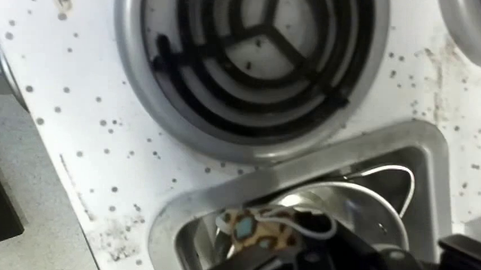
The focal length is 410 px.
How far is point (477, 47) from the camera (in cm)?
22.0
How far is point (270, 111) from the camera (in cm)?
20.1
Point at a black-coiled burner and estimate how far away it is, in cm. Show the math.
Position in the image: (328, 69)
Endpoints: (153, 66), (364, 66)
Size in the image = 364 − 153 = 211 px
Real size ≈ 10.1 cm
Distance = focal length × real size ÷ size in the image = 410 × 10.1 ÷ 211 = 19.6 cm
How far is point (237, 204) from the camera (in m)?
0.219
